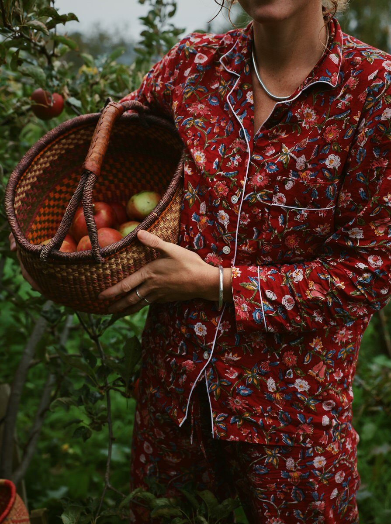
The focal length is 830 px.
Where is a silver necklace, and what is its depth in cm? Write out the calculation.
Position in the image: (260, 79)
Edge pixels: (261, 84), (328, 28)
Apparent span = √((328 − 261)² + (84 − 28)²) = 87 px
True span ≈ 12.7 cm
Distance from the camera = focal length × true span ÷ apparent span = 830 × 12.7 ÷ 87 = 121.2 cm
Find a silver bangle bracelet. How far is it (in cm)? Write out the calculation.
Position in the image: (220, 287)
Edge pixels: (220, 311), (221, 265)
Apparent span = √((221 − 220)² + (311 − 265)²) = 46 px
True span ≈ 6.4 cm
Distance from the camera = focal length × true span ÷ apparent span = 830 × 6.4 ÷ 46 = 115.5 cm
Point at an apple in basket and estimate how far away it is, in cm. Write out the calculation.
Position in the image: (99, 218)
Edge pixels: (70, 231), (113, 210)
Apparent span = √((113 − 70)² + (231 − 210)²) = 48 px
True span ≈ 7.7 cm
Distance from the camera = focal length × true span ÷ apparent span = 830 × 7.7 ÷ 48 = 133.1 cm
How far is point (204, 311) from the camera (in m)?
1.22
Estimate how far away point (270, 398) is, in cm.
120.6
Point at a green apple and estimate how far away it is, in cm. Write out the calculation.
Position in the image: (142, 205)
Edge pixels: (128, 215), (157, 193)
Apparent span = √((157 − 128)² + (215 − 193)²) = 36 px
True span ≈ 5.9 cm
Distance from the camera = focal length × true span ÷ apparent span = 830 × 5.9 ÷ 36 = 136.0 cm
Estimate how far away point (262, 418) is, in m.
1.21
